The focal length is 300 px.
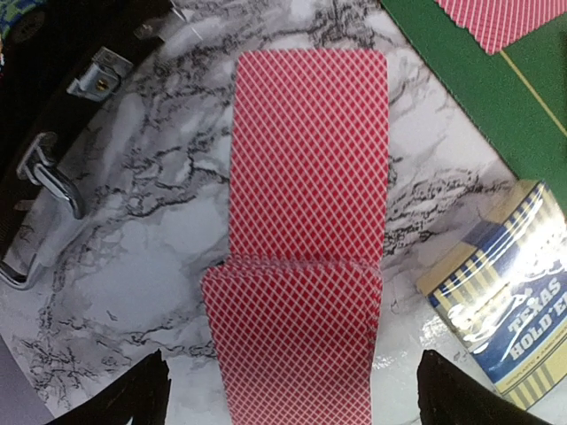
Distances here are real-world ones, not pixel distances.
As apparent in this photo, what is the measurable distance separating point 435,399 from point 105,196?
0.552ft

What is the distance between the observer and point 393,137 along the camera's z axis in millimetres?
110

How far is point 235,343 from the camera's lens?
0.12m

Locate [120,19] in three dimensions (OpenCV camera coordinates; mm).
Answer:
(-68, -81, 90)

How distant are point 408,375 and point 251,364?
0.236 feet

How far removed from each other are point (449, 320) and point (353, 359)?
4.1 centimetres

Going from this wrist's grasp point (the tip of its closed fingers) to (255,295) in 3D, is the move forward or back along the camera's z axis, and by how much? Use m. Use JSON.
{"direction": "forward", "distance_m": 0.020}

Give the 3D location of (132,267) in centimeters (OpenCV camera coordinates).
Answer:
(-7.8, 2.5, 13.5)

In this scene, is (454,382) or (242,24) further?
(242,24)

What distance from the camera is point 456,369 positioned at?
2.87 inches

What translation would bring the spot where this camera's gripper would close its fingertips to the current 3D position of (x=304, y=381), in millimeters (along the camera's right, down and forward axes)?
(6, 16, 22)

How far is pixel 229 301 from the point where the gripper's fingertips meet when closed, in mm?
39

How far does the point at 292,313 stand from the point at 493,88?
126 millimetres

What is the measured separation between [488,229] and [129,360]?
190 millimetres

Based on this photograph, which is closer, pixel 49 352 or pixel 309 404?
pixel 309 404

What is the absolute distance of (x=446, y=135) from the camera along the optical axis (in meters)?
0.11

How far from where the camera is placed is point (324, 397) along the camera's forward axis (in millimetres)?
115

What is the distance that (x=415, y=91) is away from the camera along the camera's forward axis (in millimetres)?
106

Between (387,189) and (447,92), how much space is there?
49 mm

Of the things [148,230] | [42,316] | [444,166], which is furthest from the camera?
[42,316]

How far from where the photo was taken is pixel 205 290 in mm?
117

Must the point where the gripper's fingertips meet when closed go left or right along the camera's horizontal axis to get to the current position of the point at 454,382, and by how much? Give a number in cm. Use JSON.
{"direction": "right", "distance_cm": 4.6}

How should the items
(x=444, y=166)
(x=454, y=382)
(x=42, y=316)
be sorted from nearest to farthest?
1. (x=454, y=382)
2. (x=444, y=166)
3. (x=42, y=316)

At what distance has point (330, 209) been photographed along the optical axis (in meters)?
0.12

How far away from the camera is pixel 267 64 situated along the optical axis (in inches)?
4.51

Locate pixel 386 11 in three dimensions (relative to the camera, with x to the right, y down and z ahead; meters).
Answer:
(0.042, -0.090, 0.104)

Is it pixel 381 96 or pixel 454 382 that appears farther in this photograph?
pixel 381 96
